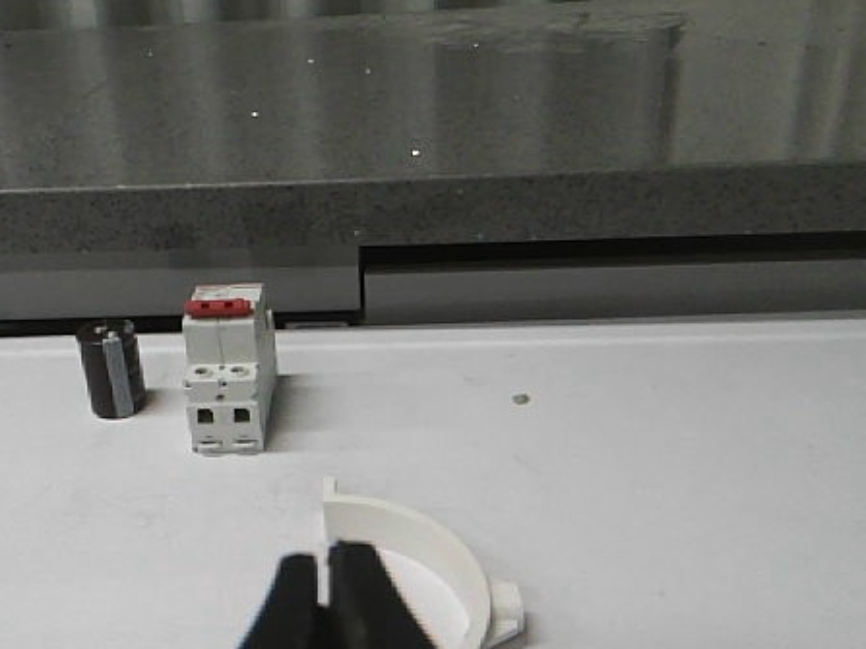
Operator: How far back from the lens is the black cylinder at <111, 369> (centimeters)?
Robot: 49.3 cm
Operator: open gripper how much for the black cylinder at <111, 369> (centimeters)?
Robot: 3.0 cm
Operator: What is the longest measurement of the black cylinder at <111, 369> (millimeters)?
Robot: 53 mm
